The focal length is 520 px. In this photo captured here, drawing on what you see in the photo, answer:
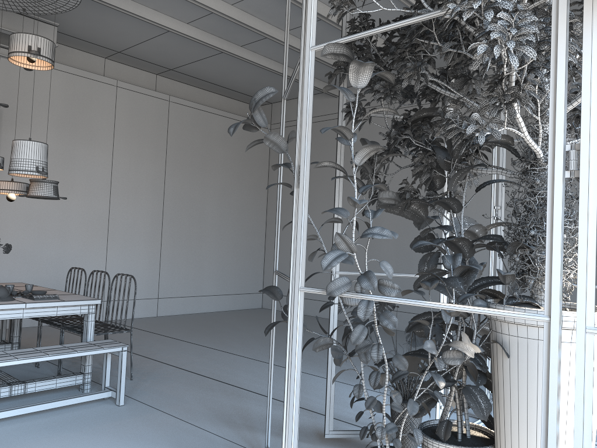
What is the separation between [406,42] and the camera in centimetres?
267

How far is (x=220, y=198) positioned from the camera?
995 cm

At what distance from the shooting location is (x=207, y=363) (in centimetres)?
568

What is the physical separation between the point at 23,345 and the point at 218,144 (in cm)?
510

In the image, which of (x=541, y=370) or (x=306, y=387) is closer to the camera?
(x=541, y=370)

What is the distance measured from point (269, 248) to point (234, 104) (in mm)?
3094

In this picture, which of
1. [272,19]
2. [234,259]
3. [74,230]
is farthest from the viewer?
[234,259]

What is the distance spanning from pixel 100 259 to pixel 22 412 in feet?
15.5

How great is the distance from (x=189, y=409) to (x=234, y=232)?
248 inches

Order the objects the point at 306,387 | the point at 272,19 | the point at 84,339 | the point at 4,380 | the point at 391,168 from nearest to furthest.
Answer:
the point at 4,380 → the point at 84,339 → the point at 306,387 → the point at 272,19 → the point at 391,168

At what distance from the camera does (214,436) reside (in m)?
3.54

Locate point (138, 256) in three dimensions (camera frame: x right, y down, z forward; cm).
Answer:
(-268, 55, 866)

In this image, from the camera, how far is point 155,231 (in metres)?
8.90

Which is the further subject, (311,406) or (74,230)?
(74,230)

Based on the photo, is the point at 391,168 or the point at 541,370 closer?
the point at 541,370

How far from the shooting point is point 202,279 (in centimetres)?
965

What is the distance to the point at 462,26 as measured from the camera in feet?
8.21

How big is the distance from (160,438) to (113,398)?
2.84ft

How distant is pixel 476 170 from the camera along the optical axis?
2.83 m

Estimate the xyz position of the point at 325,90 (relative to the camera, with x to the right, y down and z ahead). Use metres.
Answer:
(0.11, -0.56, 2.18)

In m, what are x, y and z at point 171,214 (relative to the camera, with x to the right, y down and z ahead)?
(-2.25, -0.17, 9.13)

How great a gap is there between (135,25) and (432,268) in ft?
19.7

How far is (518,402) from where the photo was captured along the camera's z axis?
2.40m
